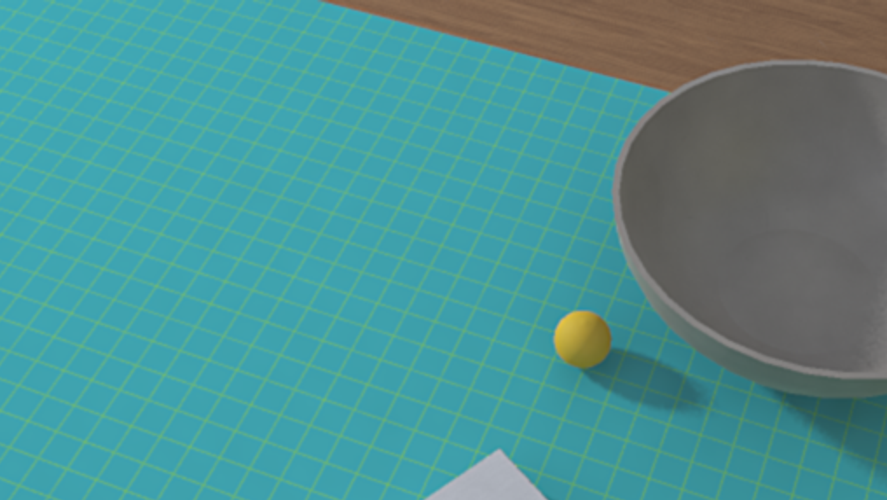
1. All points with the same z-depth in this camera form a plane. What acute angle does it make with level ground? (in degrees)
40
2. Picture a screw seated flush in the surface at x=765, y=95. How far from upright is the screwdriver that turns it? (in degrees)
69
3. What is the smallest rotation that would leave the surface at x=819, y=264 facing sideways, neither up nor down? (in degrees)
90
